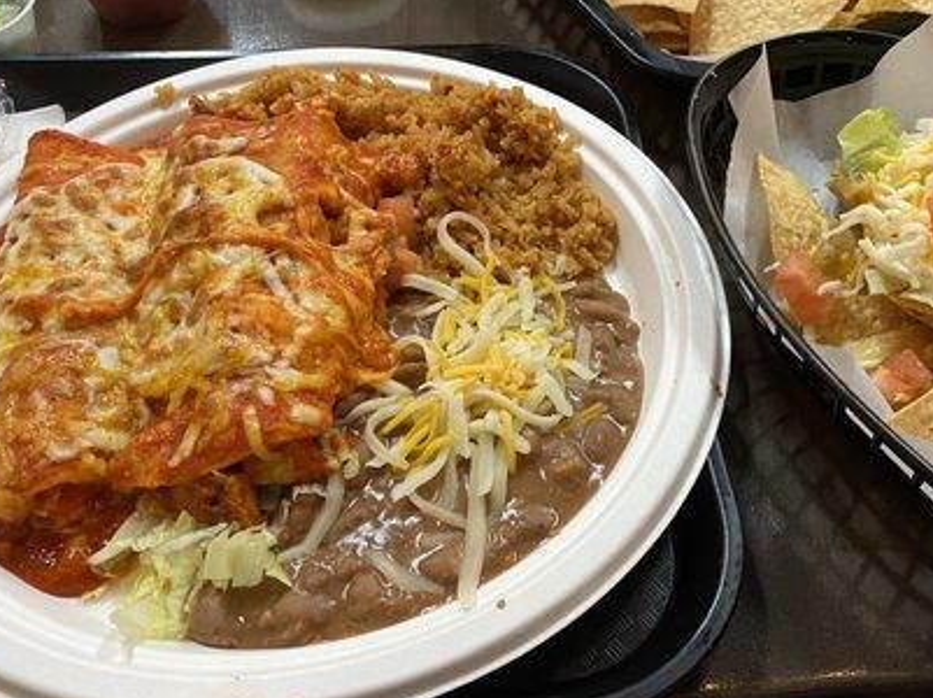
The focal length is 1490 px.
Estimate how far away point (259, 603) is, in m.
0.446
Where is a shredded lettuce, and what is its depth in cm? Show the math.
Position in the image: (180, 568)
Edge pixels: (122, 585), (273, 543)
Size in the image = √((273 - 122)² + (585 - 543)²) = 157 px
Actual size ≈ 4.7 cm
Distance = focal length × actual size / size in the image = 1490 × 4.7 / 157 = 44.6 cm
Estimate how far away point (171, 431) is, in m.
0.453
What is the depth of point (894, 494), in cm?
48.3
